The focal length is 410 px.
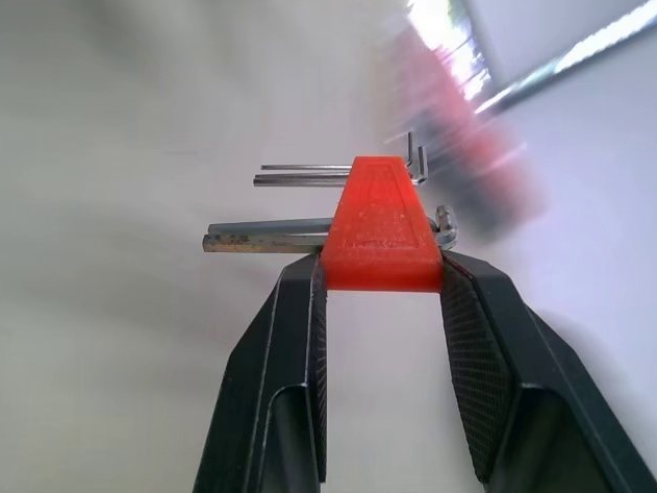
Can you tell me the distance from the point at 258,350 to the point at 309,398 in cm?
1.1

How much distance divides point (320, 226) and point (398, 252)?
0.085 ft

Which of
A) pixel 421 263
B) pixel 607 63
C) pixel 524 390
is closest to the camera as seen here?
pixel 524 390

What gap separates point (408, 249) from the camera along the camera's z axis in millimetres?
93

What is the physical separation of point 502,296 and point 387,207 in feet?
0.139

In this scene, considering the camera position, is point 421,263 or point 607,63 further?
point 607,63

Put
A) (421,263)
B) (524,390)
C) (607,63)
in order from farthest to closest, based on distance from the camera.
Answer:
(607,63) → (421,263) → (524,390)

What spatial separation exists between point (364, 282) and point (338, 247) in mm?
10

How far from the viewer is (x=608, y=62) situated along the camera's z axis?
2.794 ft

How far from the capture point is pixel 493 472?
2.60 inches

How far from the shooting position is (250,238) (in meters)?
0.110

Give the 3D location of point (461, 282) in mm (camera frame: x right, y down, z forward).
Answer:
(25, 7, 78)

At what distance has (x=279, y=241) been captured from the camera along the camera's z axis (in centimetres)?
10.8

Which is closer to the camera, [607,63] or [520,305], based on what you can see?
[520,305]

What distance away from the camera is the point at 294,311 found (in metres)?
0.071

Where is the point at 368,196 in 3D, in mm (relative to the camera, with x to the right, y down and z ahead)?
(11, -13, 111)

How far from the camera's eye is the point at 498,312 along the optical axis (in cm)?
6.8

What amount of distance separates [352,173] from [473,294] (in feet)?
0.196

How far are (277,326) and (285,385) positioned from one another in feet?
0.036

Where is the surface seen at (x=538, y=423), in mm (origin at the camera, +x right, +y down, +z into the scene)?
(30, 25, 59)

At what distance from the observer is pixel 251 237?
0.360ft

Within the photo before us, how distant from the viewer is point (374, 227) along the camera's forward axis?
0.328 feet

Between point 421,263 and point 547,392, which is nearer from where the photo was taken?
point 547,392
